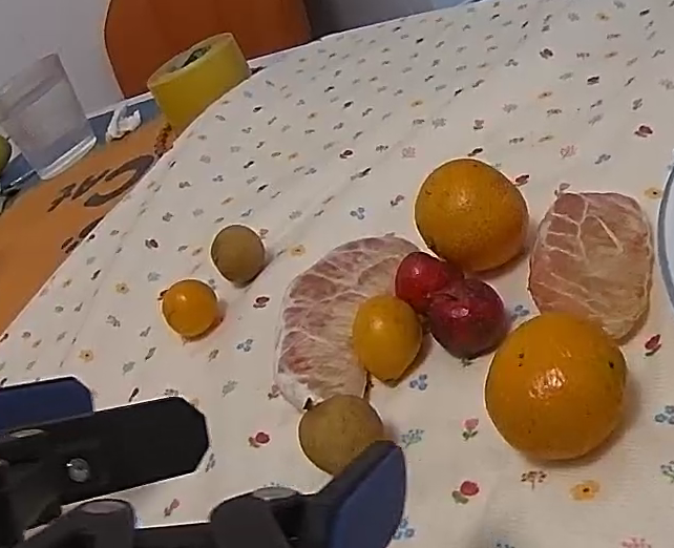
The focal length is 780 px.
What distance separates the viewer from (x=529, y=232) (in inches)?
11.63

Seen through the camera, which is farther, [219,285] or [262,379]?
[219,285]

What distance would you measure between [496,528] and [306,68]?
459 millimetres

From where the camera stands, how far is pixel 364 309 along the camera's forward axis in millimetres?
272

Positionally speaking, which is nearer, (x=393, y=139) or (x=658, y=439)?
(x=658, y=439)

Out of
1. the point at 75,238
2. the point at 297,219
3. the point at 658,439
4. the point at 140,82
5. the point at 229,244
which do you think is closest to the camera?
the point at 658,439

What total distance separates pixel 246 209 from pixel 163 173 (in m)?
0.112

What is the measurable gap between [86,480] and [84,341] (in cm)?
22.6

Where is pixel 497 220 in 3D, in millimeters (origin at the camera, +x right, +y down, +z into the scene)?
(56, -19, 272)

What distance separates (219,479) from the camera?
27.2cm

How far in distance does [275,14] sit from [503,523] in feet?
3.271

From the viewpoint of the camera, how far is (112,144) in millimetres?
719

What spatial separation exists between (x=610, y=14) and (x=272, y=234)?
0.236 meters

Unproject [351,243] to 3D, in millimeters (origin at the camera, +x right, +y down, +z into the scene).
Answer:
(6, -12, 318)

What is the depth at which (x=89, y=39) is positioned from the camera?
133.8 cm

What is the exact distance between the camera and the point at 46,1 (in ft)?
4.188

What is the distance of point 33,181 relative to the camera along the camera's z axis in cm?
77.9

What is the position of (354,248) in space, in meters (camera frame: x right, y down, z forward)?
(0.007, -0.010, 0.316)

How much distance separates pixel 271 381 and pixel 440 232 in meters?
0.087

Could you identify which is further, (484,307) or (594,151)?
(594,151)

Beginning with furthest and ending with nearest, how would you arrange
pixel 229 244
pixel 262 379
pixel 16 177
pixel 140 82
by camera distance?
pixel 140 82, pixel 16 177, pixel 229 244, pixel 262 379

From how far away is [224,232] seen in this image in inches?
14.54

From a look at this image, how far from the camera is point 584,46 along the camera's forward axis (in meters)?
0.410
